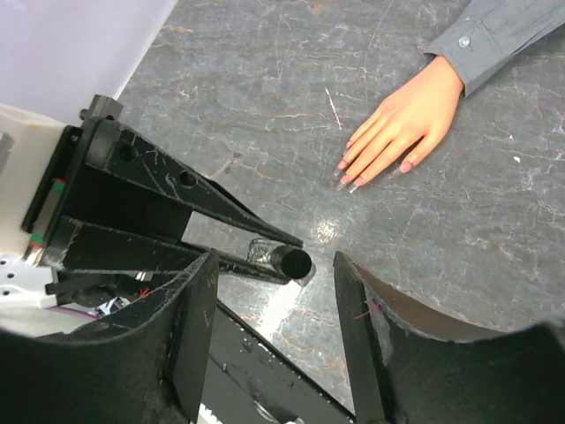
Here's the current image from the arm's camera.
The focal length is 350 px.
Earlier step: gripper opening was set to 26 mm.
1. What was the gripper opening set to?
The gripper opening was set to 26 mm.
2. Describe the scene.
A black two-fingered gripper reaches in from the left over a scuffed grey surface, with a small clear item with a round black end at its tips. A tan hand with long nails lies on the surface at the upper right, coming out of a grey buttoned cuff. Two dark fingers of the camera's own gripper show at the bottom edge.
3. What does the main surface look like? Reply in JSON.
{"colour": "grey", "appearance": "scuffed and scratched"}
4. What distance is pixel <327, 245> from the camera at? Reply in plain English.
445 mm or so.
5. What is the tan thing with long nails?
It is a hand, which looks like a mannequin's, coming out of a grey cuff.
